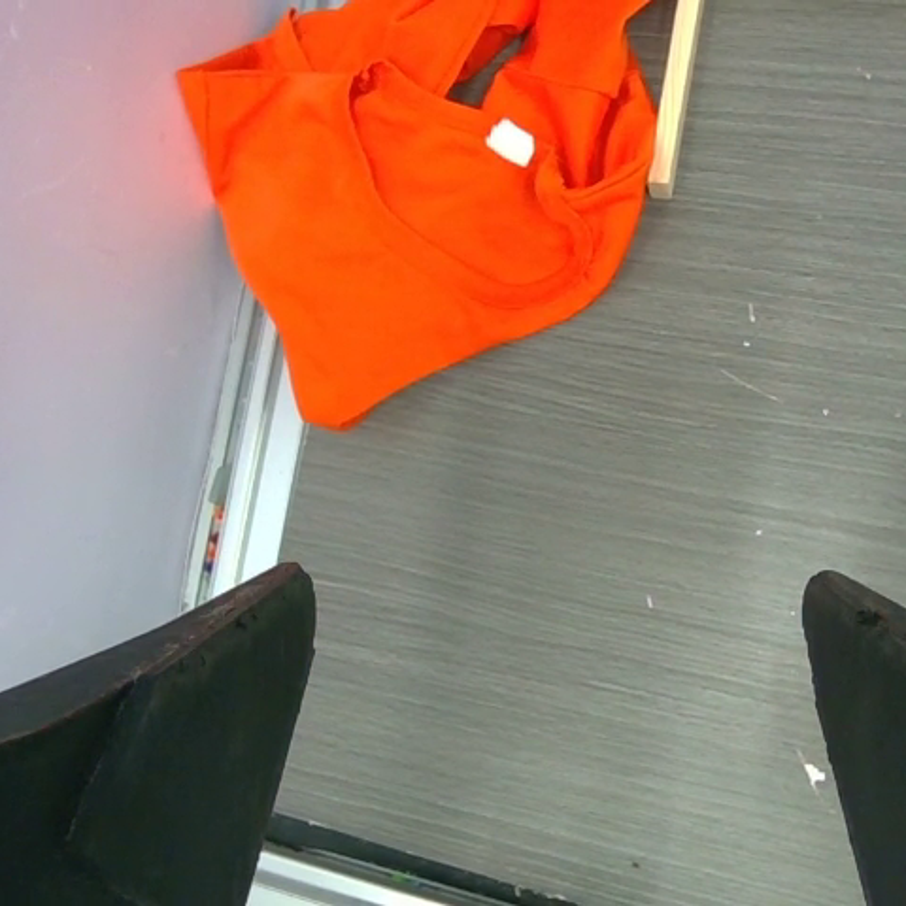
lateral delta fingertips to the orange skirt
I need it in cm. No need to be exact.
left 8 cm
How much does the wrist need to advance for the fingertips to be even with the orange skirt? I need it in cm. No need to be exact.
30 cm
